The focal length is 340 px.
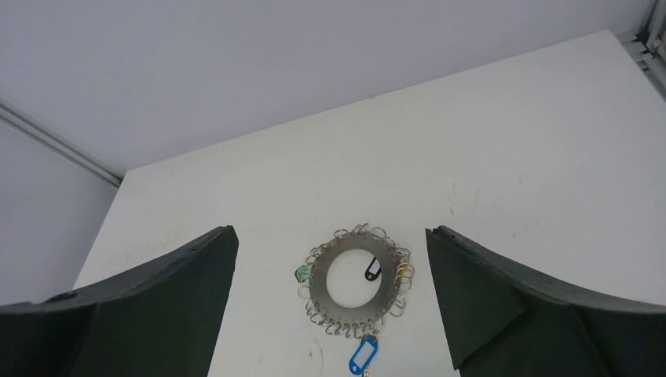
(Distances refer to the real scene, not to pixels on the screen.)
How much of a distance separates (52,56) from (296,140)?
478 mm

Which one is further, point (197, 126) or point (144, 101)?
point (197, 126)

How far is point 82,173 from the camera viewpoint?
854mm

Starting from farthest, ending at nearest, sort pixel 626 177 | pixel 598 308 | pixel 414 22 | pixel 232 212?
pixel 232 212
pixel 414 22
pixel 626 177
pixel 598 308

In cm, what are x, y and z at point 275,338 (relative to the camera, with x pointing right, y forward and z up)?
(-8.4, 48.8, -21.3)

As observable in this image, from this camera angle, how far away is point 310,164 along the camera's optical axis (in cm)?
65.0

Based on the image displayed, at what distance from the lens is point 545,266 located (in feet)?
1.321

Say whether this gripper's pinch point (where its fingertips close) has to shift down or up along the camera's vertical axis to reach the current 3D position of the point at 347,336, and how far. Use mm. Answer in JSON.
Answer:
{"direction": "down", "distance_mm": 174}

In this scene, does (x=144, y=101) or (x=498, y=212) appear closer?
(x=498, y=212)

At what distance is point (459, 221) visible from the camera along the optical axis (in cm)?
47.5

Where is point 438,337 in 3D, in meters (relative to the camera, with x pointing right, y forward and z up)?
(0.127, 0.407, -0.176)

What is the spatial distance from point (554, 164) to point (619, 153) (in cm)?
7.4

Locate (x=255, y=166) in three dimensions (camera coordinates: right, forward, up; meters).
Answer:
(-0.164, 0.713, 0.053)

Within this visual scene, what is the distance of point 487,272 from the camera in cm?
9.1

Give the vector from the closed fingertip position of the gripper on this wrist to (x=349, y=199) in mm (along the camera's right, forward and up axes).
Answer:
(28, 419, 4)

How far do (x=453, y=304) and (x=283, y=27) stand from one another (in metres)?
0.567

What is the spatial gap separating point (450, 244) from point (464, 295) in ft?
0.063

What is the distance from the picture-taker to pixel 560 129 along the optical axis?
1.605ft

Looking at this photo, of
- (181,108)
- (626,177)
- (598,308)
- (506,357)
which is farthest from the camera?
(181,108)

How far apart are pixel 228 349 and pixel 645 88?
27.94 inches

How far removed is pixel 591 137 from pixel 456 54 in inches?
10.17

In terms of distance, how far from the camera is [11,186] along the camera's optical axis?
716 mm

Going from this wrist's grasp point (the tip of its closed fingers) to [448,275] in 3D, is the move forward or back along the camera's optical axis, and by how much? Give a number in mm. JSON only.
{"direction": "back", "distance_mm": 29}

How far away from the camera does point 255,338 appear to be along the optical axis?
1.643 ft

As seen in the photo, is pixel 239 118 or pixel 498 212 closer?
pixel 498 212

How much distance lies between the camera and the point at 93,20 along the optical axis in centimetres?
56.9

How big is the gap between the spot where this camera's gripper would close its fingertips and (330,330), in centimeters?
35.8
